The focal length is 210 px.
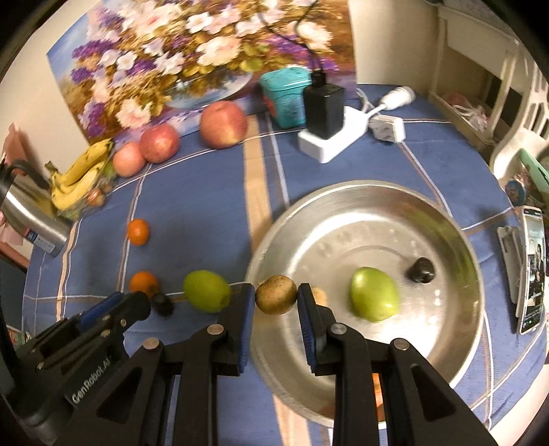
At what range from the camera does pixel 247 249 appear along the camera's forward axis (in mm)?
219

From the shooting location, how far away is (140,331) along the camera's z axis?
19.6cm

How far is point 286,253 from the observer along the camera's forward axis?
0.199 metres

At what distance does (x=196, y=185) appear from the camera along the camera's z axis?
0.913 feet

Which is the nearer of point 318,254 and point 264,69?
point 318,254

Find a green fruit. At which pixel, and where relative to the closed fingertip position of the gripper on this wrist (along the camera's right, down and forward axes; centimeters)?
[374, 293], offset (7.8, 0.9, 1.9)

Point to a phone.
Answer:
(530,271)

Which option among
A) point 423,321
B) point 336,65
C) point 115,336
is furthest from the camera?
point 336,65

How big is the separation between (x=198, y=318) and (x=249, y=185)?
0.543 feet

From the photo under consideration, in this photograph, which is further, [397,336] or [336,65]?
[336,65]

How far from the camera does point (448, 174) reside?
221mm

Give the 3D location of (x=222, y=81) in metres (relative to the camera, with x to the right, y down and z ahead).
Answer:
(-0.091, -0.272, 0.290)

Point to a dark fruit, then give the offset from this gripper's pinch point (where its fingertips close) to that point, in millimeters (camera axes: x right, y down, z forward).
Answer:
(421, 270), offset (137, -4, 31)

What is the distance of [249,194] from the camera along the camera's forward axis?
0.249 metres

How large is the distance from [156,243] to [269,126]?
0.831 ft

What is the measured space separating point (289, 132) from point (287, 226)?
188 millimetres

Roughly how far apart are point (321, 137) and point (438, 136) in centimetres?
24.0

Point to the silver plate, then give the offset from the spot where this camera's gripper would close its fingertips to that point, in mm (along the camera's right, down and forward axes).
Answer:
(343,192), offset (69, -80, 72)

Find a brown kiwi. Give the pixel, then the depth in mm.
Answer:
(276, 298), 118 mm

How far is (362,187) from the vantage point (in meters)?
0.197

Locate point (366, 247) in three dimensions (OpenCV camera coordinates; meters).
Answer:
(0.095, 0.012, 0.200)

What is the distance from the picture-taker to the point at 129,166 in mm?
312
